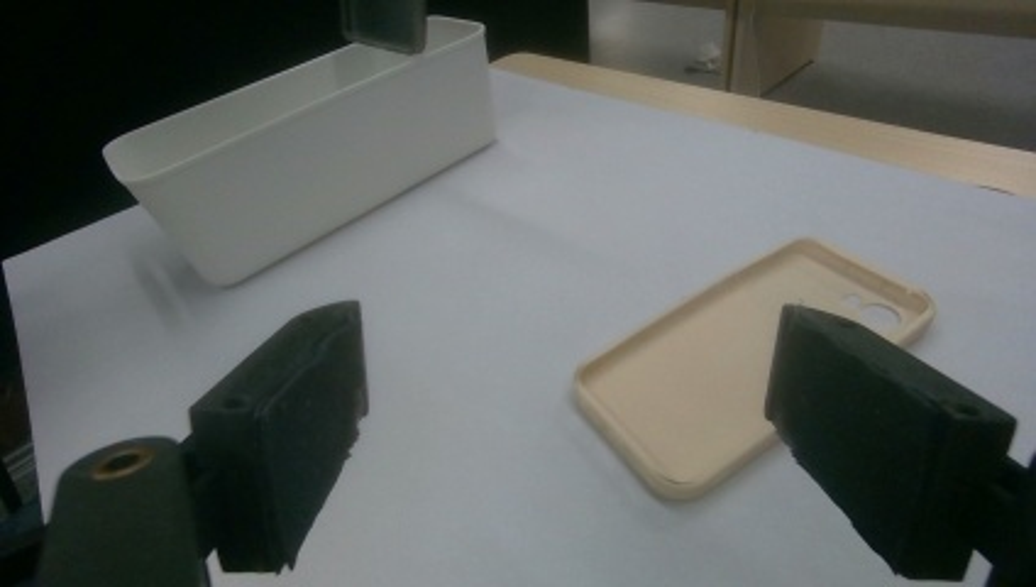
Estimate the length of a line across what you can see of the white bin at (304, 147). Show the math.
Real size ≈ 26.5 cm
Edges: (155, 217), (484, 34)
Apparent size = √((484 - 155)² + (217 - 34)²) = 376 px
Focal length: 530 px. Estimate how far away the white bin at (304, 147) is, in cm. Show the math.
Depth = focal length · real size / apparent size = 530 · 26.5 / 376 = 37.4 cm
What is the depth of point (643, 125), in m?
0.45
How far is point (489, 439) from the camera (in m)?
0.25
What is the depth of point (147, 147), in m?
0.37
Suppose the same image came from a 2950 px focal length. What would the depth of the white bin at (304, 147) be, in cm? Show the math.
Depth = focal length · real size / apparent size = 2950 · 26.5 / 376 = 207.9 cm
